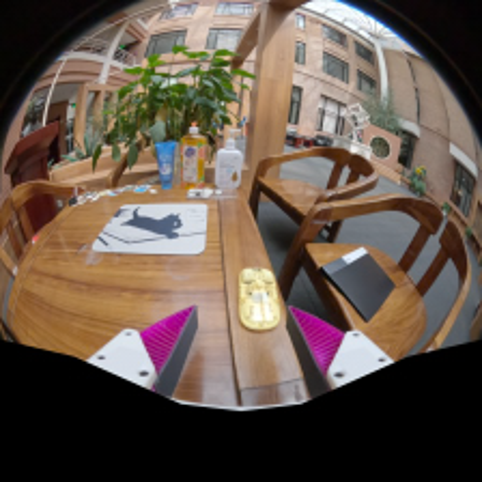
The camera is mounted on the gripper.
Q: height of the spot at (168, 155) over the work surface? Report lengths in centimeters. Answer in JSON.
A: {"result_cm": 11.3}
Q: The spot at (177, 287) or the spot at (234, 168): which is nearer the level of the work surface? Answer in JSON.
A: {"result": "spot at (177, 287)"}
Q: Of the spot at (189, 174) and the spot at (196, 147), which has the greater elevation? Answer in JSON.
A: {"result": "spot at (196, 147)"}
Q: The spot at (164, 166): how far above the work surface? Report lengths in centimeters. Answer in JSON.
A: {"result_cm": 7.6}
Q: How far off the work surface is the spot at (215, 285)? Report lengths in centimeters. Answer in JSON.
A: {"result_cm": 0.0}
